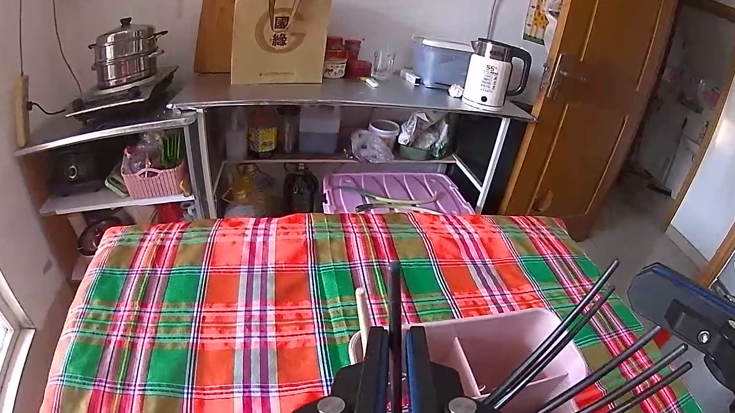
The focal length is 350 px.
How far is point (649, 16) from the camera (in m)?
1.031
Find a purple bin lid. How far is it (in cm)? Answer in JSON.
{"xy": [393, 194], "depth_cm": 133.6}
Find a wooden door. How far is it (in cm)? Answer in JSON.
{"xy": [605, 45], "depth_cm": 106.9}
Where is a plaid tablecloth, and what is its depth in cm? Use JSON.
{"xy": [220, 302], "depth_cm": 36.0}
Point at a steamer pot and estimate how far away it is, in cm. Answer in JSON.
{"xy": [127, 53], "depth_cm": 73.0}
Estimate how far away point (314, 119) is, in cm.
127.3
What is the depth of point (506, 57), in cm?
100.4
